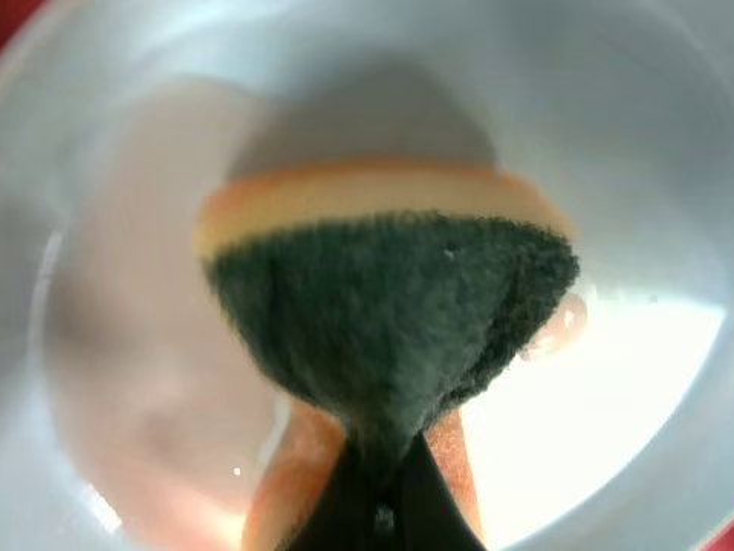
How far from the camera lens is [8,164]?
81mm

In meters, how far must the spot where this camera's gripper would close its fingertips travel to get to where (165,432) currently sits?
0.05

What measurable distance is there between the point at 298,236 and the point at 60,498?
0.253ft

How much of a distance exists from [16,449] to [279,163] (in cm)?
7.6

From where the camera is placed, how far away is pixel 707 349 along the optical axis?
0.412ft

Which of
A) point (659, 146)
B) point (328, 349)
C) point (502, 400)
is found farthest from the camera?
point (502, 400)

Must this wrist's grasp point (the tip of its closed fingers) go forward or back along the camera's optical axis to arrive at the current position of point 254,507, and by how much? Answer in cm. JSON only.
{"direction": "forward", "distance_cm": 2.1}

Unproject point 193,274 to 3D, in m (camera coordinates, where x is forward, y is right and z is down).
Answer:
(0.094, -0.032, 0.000)

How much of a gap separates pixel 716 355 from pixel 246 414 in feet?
0.40

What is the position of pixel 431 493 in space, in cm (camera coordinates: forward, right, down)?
(6.7, 0.9, 3.0)

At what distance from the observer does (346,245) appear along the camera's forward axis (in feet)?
0.26

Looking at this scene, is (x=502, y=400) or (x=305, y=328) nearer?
(x=305, y=328)

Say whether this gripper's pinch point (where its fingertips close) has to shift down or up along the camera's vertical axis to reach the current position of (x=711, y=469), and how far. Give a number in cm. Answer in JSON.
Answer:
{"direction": "down", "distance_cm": 2.1}

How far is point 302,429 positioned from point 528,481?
0.230 ft

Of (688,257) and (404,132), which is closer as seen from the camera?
(404,132)

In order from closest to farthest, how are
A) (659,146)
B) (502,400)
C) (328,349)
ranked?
(328,349)
(659,146)
(502,400)

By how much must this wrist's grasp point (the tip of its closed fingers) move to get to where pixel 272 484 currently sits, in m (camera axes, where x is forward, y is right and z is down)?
(0.016, -0.024, 0.013)

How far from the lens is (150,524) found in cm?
11.2

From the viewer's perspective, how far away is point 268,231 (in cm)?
8.3

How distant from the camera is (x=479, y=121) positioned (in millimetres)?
92

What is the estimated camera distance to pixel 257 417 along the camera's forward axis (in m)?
0.11

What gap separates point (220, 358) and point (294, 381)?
2.6 cm

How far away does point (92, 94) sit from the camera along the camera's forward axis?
0.261 ft

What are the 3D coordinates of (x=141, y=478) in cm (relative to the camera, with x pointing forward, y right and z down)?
(10.9, -4.9, 4.4)

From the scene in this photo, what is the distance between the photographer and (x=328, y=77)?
0.09m

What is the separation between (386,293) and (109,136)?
0.05 metres
